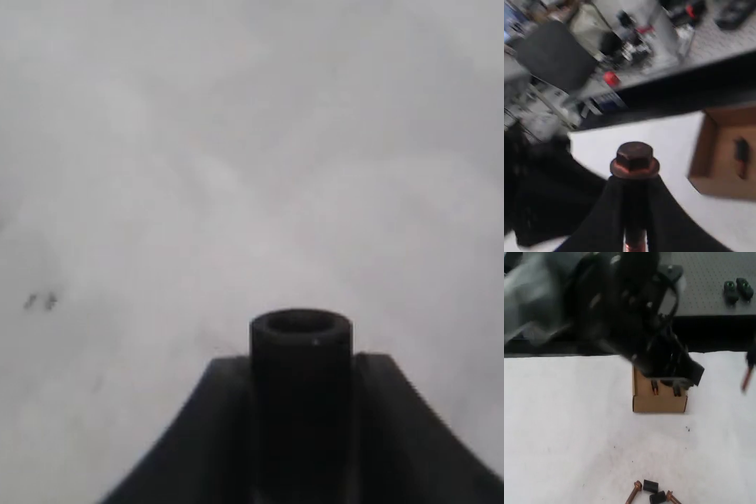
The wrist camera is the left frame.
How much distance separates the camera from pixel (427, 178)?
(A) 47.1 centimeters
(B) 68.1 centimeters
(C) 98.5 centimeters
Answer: A
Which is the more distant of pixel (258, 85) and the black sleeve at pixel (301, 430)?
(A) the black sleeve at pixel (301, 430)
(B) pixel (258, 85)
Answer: B
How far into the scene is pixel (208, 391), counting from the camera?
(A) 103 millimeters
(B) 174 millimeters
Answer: A
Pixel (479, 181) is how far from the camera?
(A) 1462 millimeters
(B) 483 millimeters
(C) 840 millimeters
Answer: B
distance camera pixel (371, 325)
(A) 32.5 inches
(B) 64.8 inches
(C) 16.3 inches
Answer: C
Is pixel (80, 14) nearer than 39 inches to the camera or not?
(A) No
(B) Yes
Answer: B
